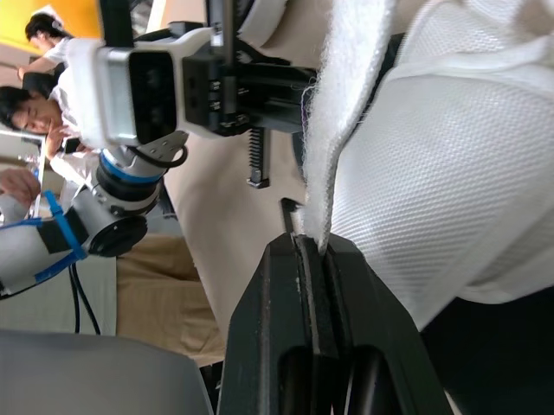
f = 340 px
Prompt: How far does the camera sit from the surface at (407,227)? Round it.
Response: 10 centimetres

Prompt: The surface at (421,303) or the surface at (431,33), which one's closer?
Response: The surface at (421,303)

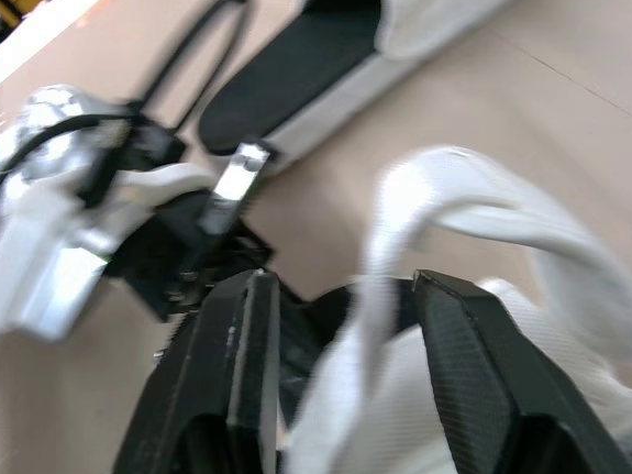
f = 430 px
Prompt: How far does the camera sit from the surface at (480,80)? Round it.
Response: 24 centimetres

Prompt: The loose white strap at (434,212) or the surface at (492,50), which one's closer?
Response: The loose white strap at (434,212)

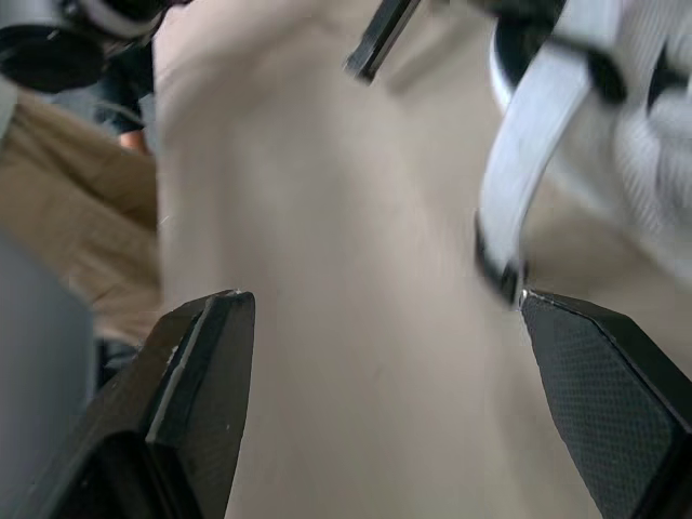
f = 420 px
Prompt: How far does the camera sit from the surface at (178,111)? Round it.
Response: 29 centimetres

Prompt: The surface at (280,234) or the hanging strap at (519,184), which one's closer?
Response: The hanging strap at (519,184)

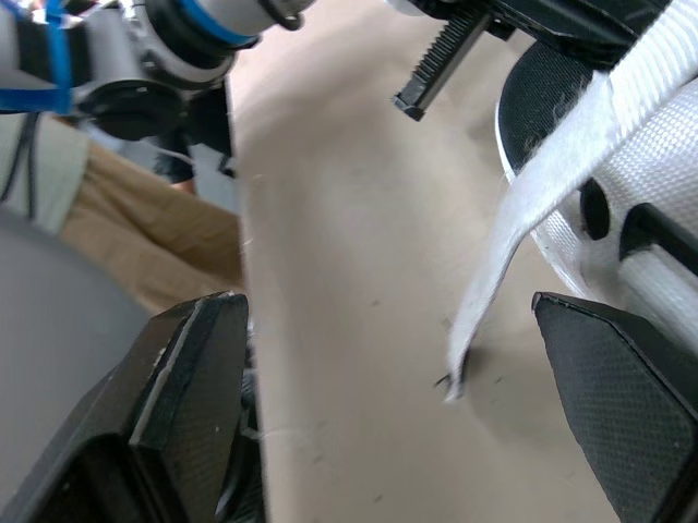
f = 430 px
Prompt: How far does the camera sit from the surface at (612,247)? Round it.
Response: 10 centimetres

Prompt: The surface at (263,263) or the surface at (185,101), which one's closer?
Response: The surface at (263,263)

